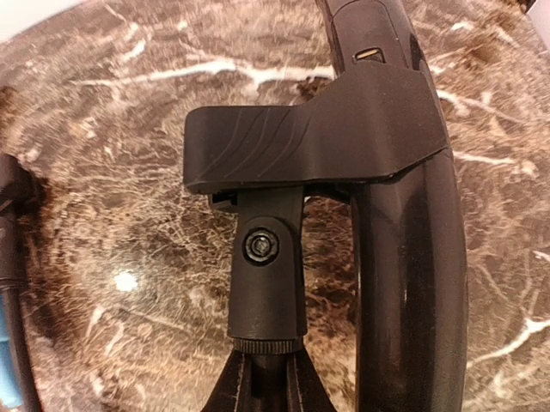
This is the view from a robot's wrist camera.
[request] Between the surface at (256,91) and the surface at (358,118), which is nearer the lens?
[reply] surface at (358,118)
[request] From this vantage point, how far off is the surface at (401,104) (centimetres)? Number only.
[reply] 6.9
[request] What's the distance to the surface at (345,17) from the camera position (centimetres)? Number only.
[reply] 8.6
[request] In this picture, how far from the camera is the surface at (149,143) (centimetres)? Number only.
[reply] 16.0
